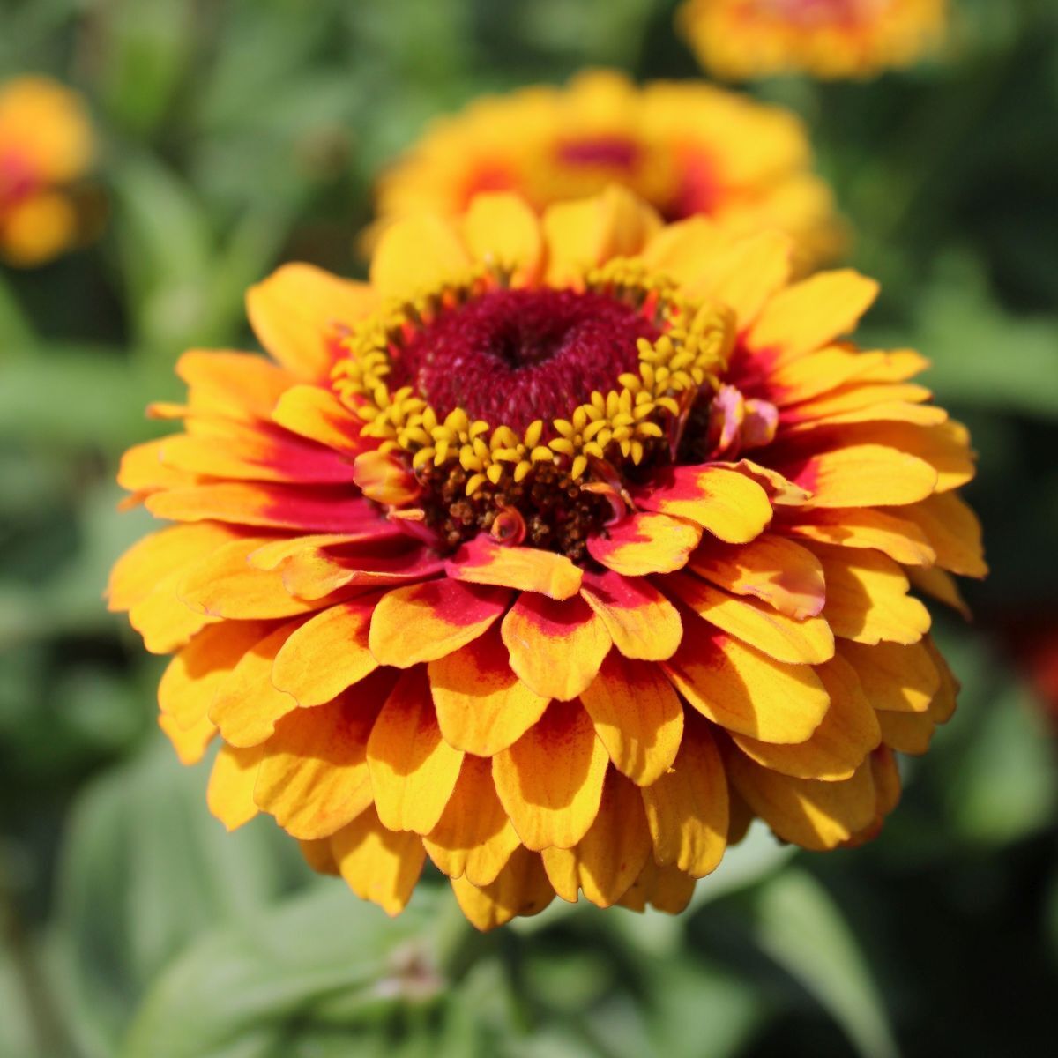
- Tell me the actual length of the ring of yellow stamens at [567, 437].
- Approximately 1 inch.
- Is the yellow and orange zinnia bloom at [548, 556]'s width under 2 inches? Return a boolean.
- False
